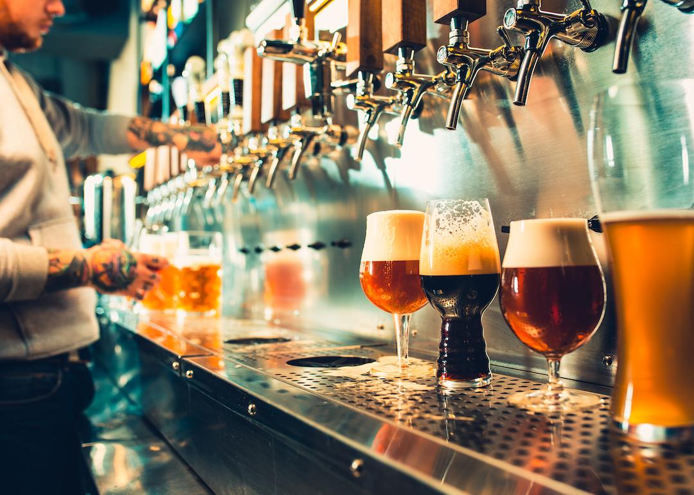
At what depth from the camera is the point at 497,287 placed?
0.89 m

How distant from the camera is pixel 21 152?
61.8 inches

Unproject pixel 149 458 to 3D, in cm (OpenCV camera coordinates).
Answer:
(-42, 45, 132)

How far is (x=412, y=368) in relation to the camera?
1029mm

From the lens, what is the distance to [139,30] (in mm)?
5180

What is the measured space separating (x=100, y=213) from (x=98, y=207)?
5 cm

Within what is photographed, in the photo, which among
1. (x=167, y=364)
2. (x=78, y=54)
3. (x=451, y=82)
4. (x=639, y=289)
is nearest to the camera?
(x=639, y=289)

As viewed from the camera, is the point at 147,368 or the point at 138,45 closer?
the point at 147,368

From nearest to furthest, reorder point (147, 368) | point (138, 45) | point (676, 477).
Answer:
point (676, 477) < point (147, 368) < point (138, 45)

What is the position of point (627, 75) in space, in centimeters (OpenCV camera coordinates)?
(41, -25, 90)

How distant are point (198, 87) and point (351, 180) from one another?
119 centimetres

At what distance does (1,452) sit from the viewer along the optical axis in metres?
1.54

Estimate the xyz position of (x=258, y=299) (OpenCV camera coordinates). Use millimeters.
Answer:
(-334, 197, 2320)

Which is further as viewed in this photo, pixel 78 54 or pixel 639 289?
pixel 78 54

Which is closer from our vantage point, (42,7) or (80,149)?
(42,7)

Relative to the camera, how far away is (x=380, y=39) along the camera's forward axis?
4.29 feet

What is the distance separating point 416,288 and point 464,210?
0.19m

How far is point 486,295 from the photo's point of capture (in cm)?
88

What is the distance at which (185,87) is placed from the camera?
2.87 meters

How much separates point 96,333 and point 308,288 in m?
0.62

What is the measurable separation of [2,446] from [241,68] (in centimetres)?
134

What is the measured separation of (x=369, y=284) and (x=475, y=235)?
0.73 feet

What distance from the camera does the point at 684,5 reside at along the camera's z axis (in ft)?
2.64
